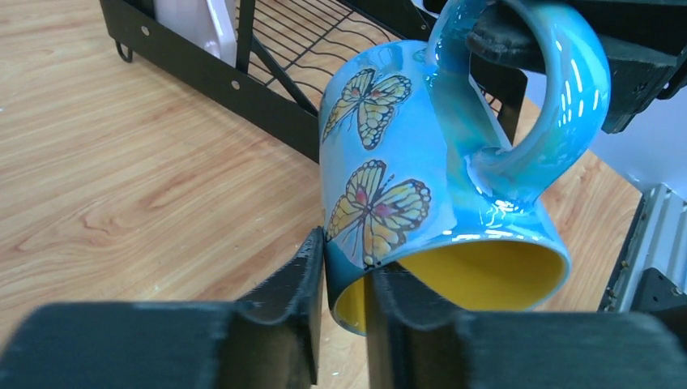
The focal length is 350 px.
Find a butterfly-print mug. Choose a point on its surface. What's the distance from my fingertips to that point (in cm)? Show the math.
Where the fingertips would meet: at (346, 238), depth ≈ 14.9 cm
Butterfly-print mug: at (433, 190), depth ≈ 10.6 cm
Forward = object depth - fingertip depth = 10.6 - 14.9 = -4.3 cm
Right of the fingertips ≈ 2.7 cm
Down from the fingertips ≈ -2.0 cm
Distance = √(forward² + right² + down²) = √((-4.3)² + 2.7² + (-2.0)²) = 5.5 cm
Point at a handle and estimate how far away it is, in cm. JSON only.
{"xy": [514, 172], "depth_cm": 9.8}
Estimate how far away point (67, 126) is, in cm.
29.7
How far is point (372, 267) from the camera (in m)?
0.102
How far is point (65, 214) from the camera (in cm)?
26.1
